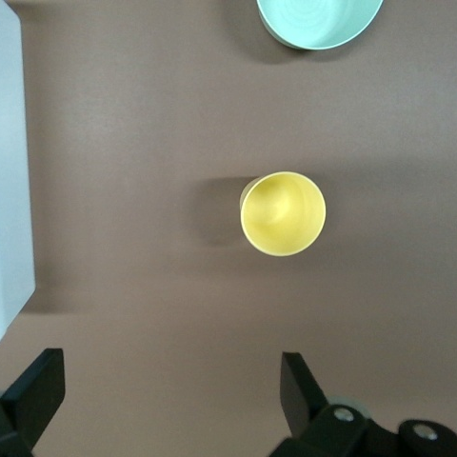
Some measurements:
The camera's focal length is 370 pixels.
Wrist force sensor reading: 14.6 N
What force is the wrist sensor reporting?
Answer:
The wrist sensor is reporting 14.6 N.
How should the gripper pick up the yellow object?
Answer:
Gently, by its sides or rim
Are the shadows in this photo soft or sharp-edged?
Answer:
The shadows are mostly soft and blurred at the edges.
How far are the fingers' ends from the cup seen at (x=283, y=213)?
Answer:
0.279 meters
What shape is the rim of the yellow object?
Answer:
Round, like a circle
